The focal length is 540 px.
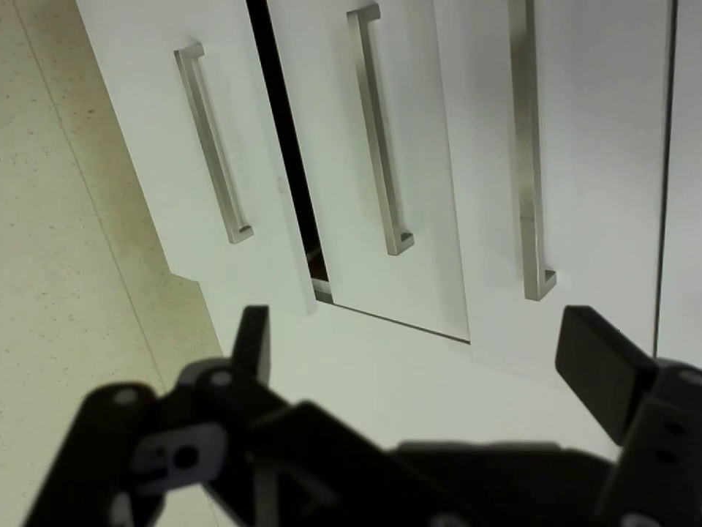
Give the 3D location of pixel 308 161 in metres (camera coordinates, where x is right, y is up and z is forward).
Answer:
(-0.051, 0.122, 0.638)

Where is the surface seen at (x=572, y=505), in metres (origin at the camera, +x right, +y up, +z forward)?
(0.034, -0.037, 0.085)

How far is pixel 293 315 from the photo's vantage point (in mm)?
796

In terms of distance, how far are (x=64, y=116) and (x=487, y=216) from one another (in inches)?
30.53

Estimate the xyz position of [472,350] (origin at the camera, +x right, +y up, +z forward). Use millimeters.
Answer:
(123, -90, 560)

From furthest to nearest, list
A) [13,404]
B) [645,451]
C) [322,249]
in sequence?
[13,404], [322,249], [645,451]

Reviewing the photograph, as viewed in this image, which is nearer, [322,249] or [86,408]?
[86,408]

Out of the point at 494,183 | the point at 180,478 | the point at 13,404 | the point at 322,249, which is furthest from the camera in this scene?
the point at 13,404

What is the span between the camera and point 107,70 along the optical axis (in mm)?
824

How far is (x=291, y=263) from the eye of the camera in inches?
28.09

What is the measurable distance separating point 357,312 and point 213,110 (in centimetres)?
32.2

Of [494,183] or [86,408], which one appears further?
[494,183]

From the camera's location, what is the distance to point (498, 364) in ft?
1.78

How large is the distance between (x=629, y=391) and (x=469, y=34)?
0.35 m

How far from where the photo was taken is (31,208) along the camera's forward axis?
0.87m

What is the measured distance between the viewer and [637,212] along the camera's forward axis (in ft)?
1.29

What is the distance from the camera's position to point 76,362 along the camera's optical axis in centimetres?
97.1

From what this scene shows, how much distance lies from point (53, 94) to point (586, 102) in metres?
0.85

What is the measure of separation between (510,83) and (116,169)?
0.80 metres

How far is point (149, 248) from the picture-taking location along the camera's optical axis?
1.05 m

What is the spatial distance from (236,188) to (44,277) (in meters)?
0.44

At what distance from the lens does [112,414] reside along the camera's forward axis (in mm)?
98

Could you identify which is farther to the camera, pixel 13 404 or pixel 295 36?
pixel 13 404
